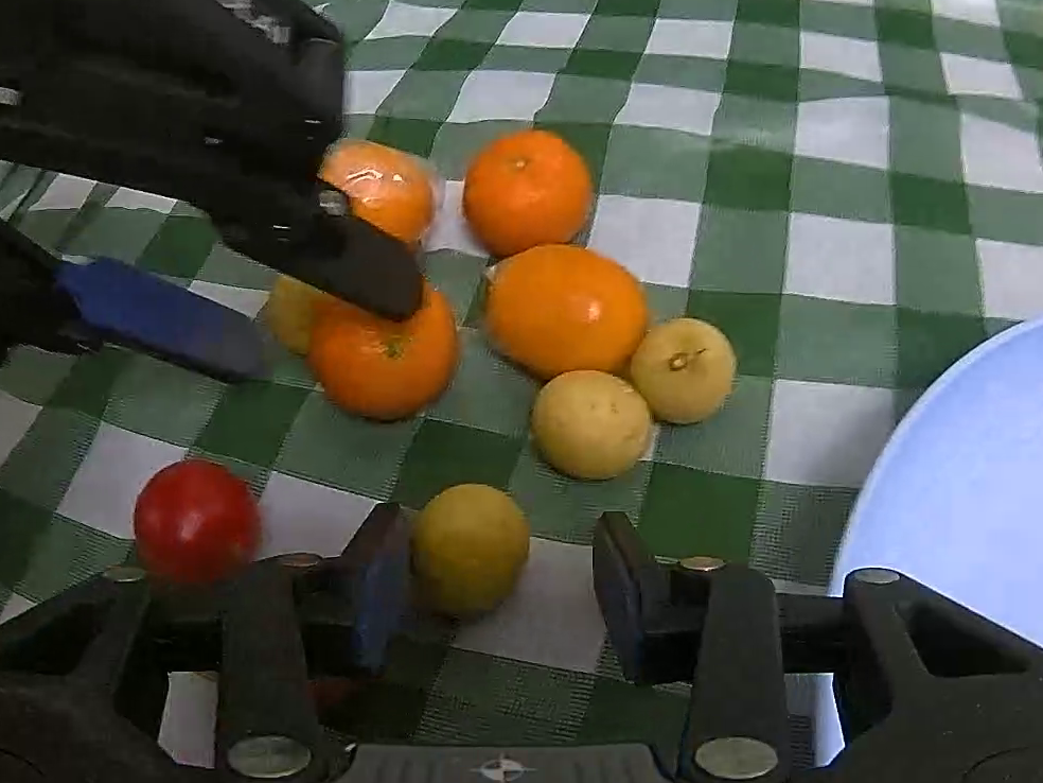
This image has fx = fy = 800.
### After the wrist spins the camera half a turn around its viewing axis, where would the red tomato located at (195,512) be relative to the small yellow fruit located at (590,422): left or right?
right

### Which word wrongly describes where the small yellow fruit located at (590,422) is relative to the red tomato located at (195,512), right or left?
left

